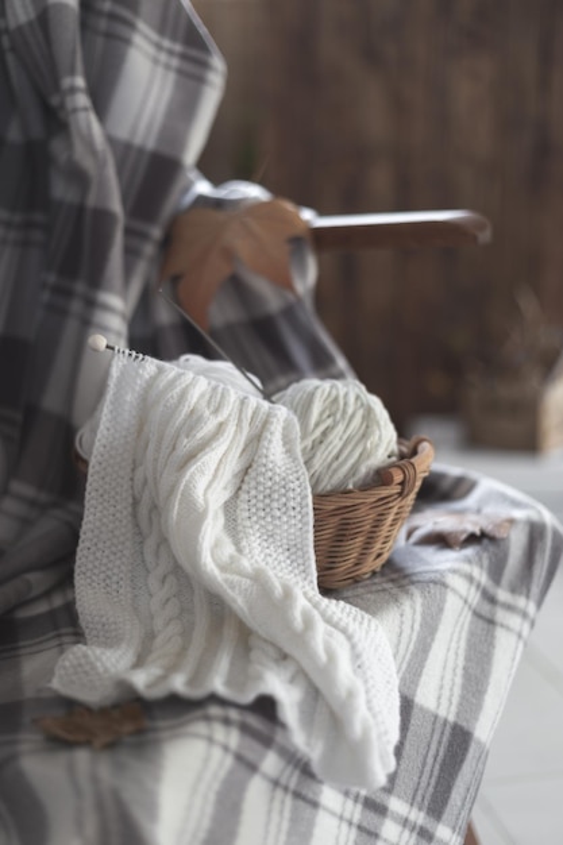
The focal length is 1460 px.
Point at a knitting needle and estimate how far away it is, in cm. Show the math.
Location: (212, 342)
Opposite edges: (159, 288), (270, 401)
Apparent span = √((270 - 159)² + (401 - 288)²) = 158 px
True span ≈ 12.8 cm
Distance from the camera = focal length × true span / apparent span = 1460 × 12.8 / 158 = 118.3 cm
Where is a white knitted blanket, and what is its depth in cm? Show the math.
Location: (219, 573)
Opposite edges: (110, 374), (361, 787)
Apparent span = √((361 - 110)² + (787 - 374)²) = 483 px
True span ≈ 35.7 cm
Distance from the camera = focal length × true span / apparent span = 1460 × 35.7 / 483 = 107.9 cm
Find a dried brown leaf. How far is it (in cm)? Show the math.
Location: (227, 247)
Opposite edges: (161, 278), (301, 217)
Apparent span = √((301 - 161)² + (278 - 217)²) = 153 px
True span ≈ 14.7 cm
Distance from the camera = focal length × true span / apparent span = 1460 × 14.7 / 153 = 140.3 cm
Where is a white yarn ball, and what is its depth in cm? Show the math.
Location: (340, 432)
Opposite edges: (307, 378), (371, 482)
Apparent span = √((371 - 307)² + (482 - 378)²) = 122 px
True span ≈ 9.6 cm
Distance from the camera = focal length × true span / apparent span = 1460 × 9.6 / 122 = 114.9 cm
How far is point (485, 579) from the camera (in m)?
1.262
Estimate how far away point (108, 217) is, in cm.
134.6
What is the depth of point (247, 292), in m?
1.452
